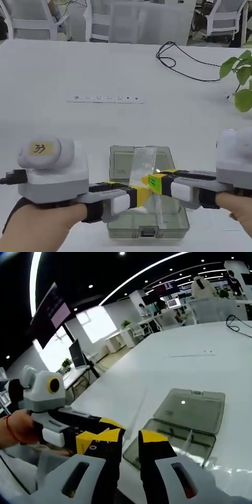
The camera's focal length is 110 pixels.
* **the surface at (155, 359) depth value:** 0.60 m
* **the surface at (184, 394) depth:** 0.27 m
* **viewer distance to the surface at (117, 336):** 4.56 m
* **the surface at (153, 422) camera depth:** 0.24 m
* **the surface at (106, 294) depth (from camera):** 4.14 m
* **deeper of the surface at (134, 297) and the surface at (169, 294):** the surface at (134, 297)
* **est. distance the surface at (153, 422) to the surface at (106, 294):** 5.75 m
